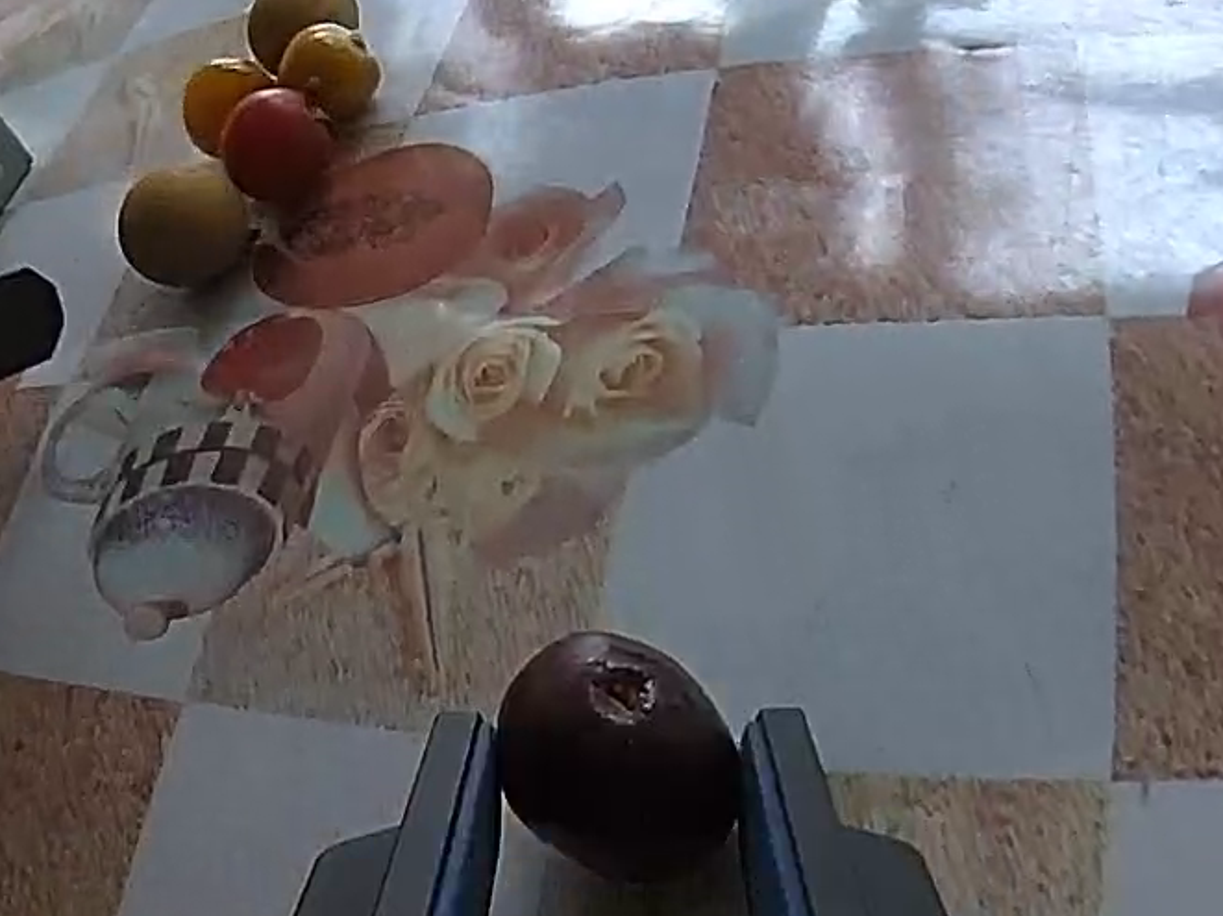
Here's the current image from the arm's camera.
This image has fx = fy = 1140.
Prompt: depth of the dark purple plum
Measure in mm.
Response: Its depth is about 112 millimeters.

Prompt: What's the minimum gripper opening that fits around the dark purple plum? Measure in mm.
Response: I'd say 28 millimeters.

